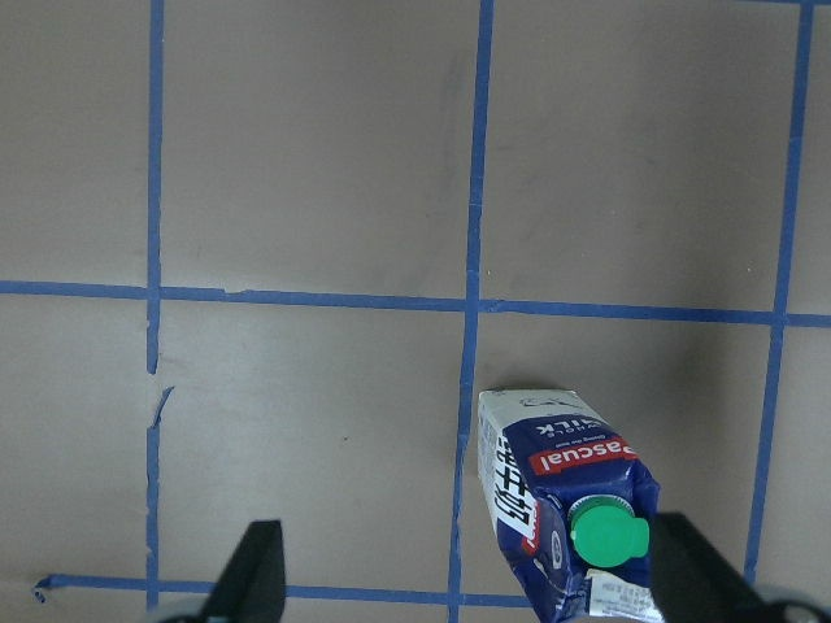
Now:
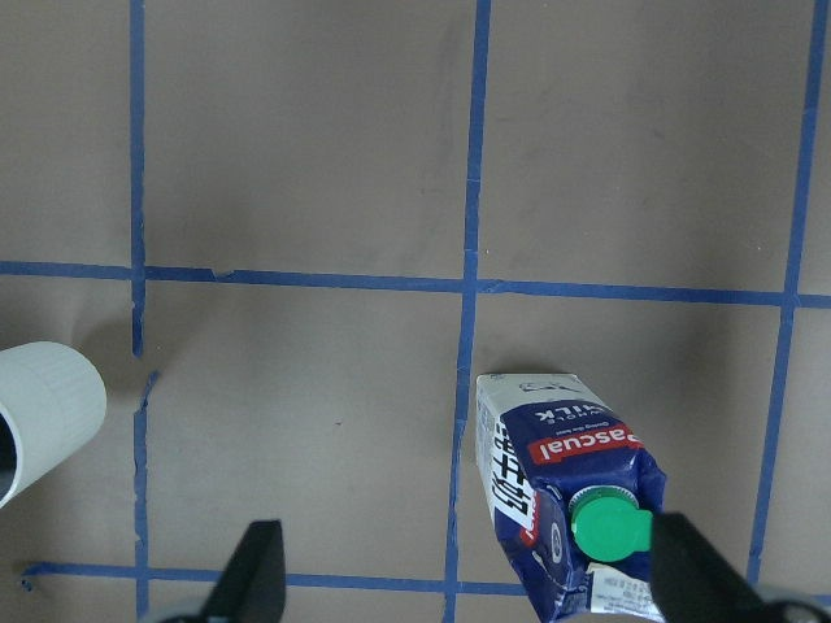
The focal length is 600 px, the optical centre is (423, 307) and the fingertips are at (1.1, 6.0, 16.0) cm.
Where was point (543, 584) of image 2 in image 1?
[544, 590]
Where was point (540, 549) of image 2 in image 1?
[541, 557]
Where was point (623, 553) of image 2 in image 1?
[621, 559]
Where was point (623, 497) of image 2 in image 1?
[620, 506]
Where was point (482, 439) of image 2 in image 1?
[484, 452]
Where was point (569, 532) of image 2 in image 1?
[569, 539]
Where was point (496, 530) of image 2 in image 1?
[498, 539]
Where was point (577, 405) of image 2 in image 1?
[575, 419]
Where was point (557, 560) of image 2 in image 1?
[557, 566]
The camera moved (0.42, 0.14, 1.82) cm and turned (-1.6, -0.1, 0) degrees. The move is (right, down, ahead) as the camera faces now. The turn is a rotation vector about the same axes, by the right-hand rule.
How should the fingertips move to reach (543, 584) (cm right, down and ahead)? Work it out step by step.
In image 1: (544, 590)
Lens distortion: small
With the camera's turn undone = (544, 590) rotated by (1.6, 0.1, 0) degrees = (544, 570)
Parallax in y = 570 - 584 = -14 px
Pixels from centre = 570 - 307 = 263 px
Depth = (focal length * move down - pixels from centre * move ahead) / parallax = (600 * 0.14 - 263 * 1.82) / (-14) = (84 - 478.66) / (-14) = -394.66 / (-14) = 28.2 cm
Right of the camera = (x - centre x) * depth / focal length = (543 - 423) * 28.2 / 600 = 5.6 cm
Down from the camera = (y - centre y) * depth / focal length = (584 - 307) * 28.2 / 600 = 13.0 cm
Offset = (right, down, depth) - fingertips = (5.6, 13.0, 28.2) - (1.1, 6.0, 16.0) = (4.5, 7.0, 12.2) cm
Between the fingers? no
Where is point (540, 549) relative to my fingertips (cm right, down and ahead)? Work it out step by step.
In image 1: (541, 557)
Lens distortion: small
With the camera's turn undone = (541, 557) rotated by (1.6, 0.1, 0) degrees = (541, 538)
Parallax in y = 538 - 549 = -11 px
Pixels from centre = 538 - 307 = 231 px
Depth = (focal length * move down - pixels from centre * move ahead) / parallax = (600 * 0.14 - 231 * 1.82) / (-11) = (84 - 420.42) / (-11) = -336.42 / (-11) = 30.6 cm
Right of the camera = (x - centre x) * depth / focal length = (540 - 423) * 30.6 / 600 = 6.0 cm
Down from the camera = (y - centre y) * depth / focal length = (549 - 307) * 30.6 / 600 = 12.3 cm
Offset = (right, down, depth) - fingertips = (6.0, 12.3, 30.6) - (1.1, 6.0, 16.0) = (4.9, 6.3, 14.6) cm
Between the fingers? no
